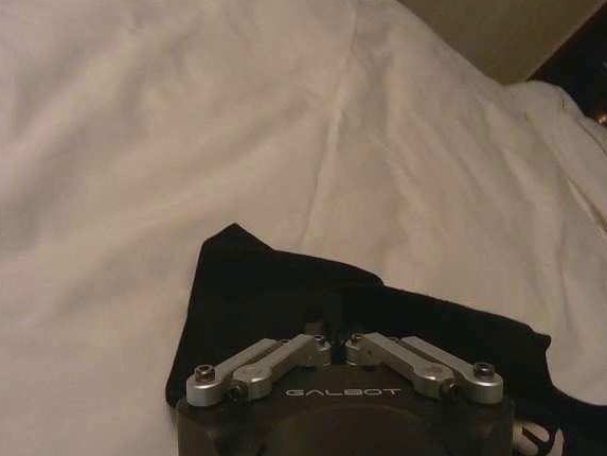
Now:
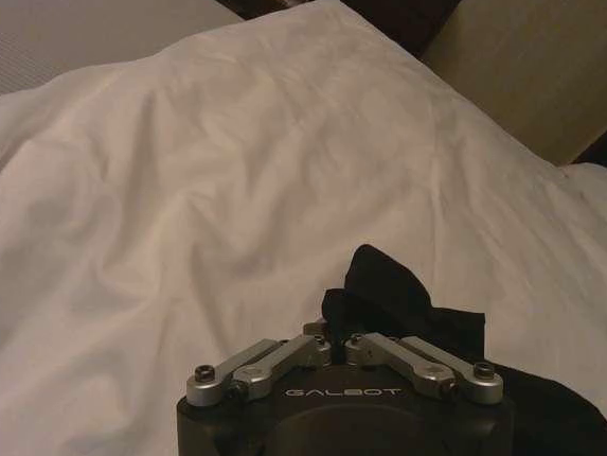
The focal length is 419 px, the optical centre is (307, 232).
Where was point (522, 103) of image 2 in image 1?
[478, 17]
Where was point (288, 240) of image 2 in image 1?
[66, 197]
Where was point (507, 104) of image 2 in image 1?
[462, 18]
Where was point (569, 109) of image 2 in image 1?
[525, 23]
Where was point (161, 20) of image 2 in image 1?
out of view
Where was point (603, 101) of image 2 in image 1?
[559, 13]
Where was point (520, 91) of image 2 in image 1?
[476, 3]
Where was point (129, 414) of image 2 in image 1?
out of view
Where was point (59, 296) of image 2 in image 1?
out of view
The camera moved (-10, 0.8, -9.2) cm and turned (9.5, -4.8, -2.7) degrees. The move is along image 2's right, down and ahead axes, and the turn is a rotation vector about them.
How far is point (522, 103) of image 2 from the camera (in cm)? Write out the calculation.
In image 1: (478, 17)
Lens distortion: small
Corrected for the turn = (478, 17) rotated by (-9.5, 4.8, 2.7) degrees = (516, 101)
Parallax in x = 516 - 522 = -6 px, too small to triangulate
Depth by eye: about 307.6 cm
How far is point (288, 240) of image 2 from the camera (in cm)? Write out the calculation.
In image 1: (66, 197)
Lens distortion: small
Corrected for the turn = (66, 197) rotated by (-9.5, 4.8, 2.7) degrees = (111, 257)
Parallax in x = 111 - 288 = -177 px
Pixels from centre = 111 - 307 = -196 px
Depth = (focal length * move right - pixels from centre * move ahead) / parallax = (419 * (-10) - (-196) * (-9.2)) / (-177) = (-4190 - 1803.2) / (-177) = -5993.2 / (-177) = 33.9 cm
